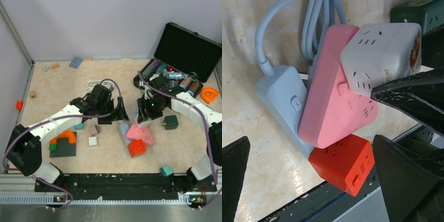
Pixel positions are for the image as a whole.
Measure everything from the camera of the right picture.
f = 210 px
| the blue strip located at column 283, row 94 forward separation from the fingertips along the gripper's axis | 7 centimeters |
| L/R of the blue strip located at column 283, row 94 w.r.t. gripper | left |
